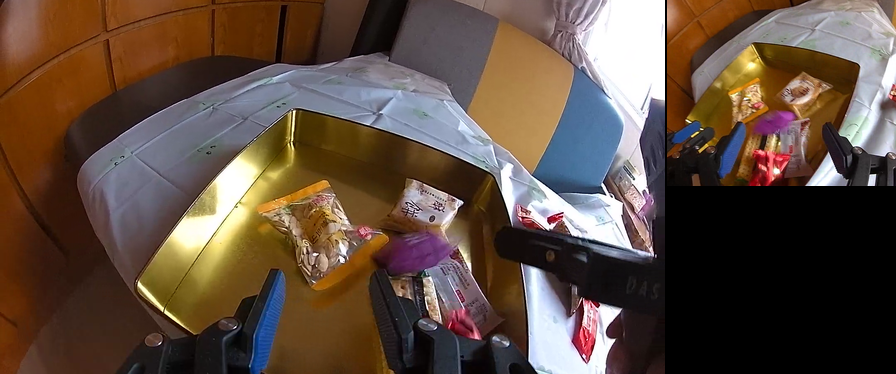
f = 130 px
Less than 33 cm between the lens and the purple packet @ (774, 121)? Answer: Yes
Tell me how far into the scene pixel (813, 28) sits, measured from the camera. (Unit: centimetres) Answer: 36.7 cm
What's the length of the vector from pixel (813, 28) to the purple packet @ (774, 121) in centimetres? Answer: 32.1 cm
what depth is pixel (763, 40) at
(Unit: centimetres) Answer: 42.0 cm
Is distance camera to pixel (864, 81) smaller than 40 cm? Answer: Yes
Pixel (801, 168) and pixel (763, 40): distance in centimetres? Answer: 40.2 cm
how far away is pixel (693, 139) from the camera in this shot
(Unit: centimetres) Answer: 12.7 cm
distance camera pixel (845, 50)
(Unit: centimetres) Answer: 27.7 cm
